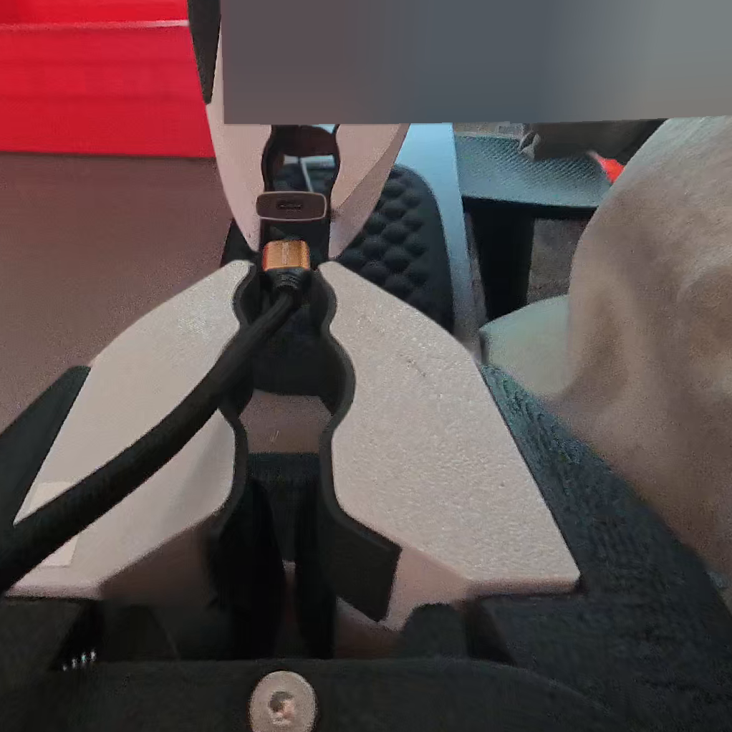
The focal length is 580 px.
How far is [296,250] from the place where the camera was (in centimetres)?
13.6

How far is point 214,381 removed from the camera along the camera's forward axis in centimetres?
8.8

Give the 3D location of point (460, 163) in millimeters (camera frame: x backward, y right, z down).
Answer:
(-493, 76, -177)

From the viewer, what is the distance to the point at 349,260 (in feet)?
1.028

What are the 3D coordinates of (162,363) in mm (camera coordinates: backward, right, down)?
(-92, -34, -1)

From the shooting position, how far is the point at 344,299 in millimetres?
111

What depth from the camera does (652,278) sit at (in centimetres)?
23.8

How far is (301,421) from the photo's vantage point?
0.888ft

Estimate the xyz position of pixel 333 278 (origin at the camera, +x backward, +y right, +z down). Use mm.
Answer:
(-115, -8, -19)

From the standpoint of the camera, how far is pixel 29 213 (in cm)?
36.7

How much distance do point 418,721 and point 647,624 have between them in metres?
0.028

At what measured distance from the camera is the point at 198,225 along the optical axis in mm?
361

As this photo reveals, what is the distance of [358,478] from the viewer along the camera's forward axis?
78 mm
